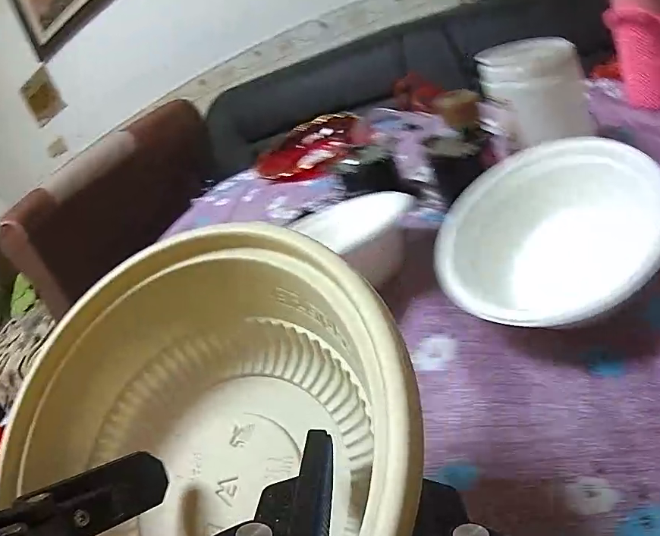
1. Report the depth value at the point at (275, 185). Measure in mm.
635 millimetres
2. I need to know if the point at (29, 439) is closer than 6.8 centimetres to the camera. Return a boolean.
false
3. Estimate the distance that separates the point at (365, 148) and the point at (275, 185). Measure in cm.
24.0 centimetres
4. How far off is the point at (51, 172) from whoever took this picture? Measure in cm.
241.7 centimetres
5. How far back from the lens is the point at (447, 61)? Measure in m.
1.264 metres
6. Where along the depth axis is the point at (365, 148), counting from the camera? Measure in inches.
16.6 inches
